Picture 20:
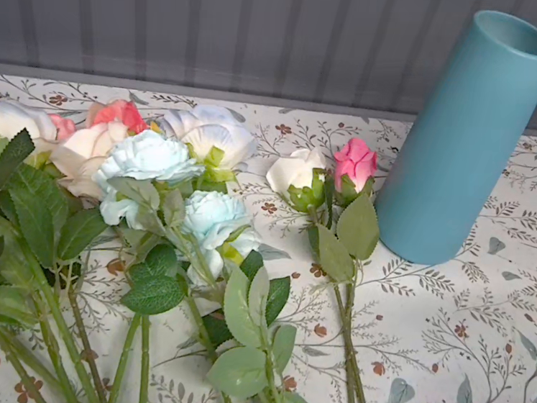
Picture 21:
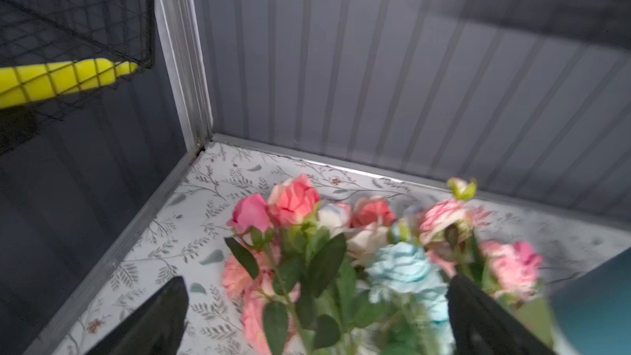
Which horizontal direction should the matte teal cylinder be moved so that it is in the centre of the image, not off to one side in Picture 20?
left

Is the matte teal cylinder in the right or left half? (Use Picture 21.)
right

